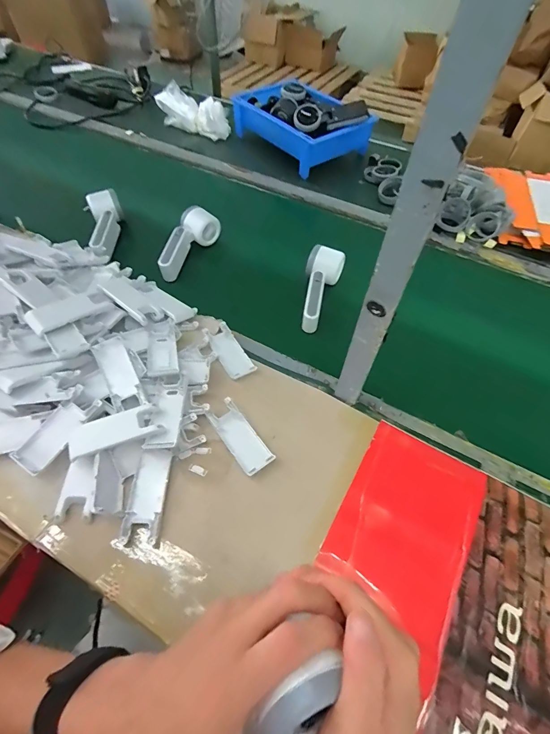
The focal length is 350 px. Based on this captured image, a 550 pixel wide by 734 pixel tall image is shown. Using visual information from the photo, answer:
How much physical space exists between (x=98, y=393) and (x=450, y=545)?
0.45 metres

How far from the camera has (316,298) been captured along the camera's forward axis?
22.16 inches

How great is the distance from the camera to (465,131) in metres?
0.21

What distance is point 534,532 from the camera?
15.55 inches

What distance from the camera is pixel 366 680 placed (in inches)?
6.82

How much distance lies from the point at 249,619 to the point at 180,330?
41.1 cm

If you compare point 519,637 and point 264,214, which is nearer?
point 519,637

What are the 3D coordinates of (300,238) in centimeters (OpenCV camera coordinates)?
(6.9, -35.1, 96.7)

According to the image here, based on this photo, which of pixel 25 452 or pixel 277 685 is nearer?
pixel 277 685

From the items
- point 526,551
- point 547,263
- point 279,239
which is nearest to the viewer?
point 526,551

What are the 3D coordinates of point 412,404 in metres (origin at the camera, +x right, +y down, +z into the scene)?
(0.284, 0.078, 0.730)

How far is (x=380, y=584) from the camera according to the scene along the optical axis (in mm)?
361

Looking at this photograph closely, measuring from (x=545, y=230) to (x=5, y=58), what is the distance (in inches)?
67.25

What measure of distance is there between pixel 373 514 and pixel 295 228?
0.82 m

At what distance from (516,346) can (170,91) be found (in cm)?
104.2

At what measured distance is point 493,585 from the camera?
370 mm

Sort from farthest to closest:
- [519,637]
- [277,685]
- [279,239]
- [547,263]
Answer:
[279,239] > [547,263] > [519,637] > [277,685]

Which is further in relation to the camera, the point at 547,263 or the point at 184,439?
the point at 547,263

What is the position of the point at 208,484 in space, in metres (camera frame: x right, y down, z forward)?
(-0.079, 0.139, 0.418)

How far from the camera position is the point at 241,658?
184 millimetres

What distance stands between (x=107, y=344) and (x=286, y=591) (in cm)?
37.9

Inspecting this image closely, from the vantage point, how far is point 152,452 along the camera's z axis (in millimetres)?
427

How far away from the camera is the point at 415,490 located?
0.42m
